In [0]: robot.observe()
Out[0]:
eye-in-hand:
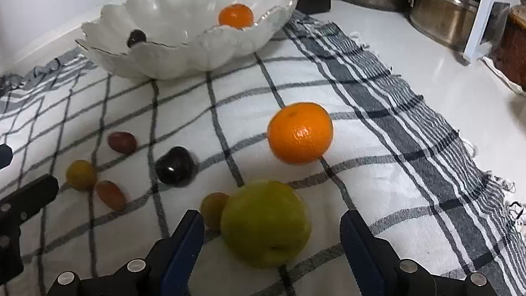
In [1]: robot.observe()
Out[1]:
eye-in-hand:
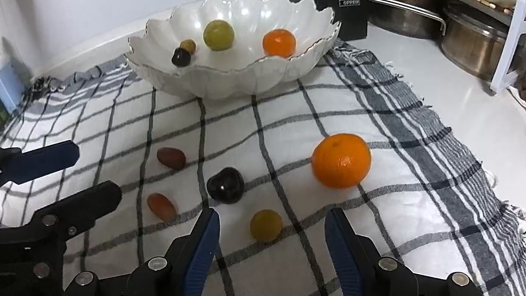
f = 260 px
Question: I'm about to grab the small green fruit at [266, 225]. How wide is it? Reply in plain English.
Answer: The physical width of the small green fruit at [266, 225] comes out to 2.3 centimetres.

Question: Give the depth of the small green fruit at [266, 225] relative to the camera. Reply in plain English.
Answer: The small green fruit at [266, 225] sits 16.8 centimetres from the camera.

